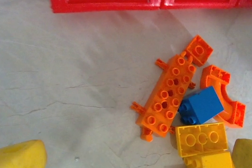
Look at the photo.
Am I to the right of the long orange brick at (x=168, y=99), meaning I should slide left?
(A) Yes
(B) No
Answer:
B
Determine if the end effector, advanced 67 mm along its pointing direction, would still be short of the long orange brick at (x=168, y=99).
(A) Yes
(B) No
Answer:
A
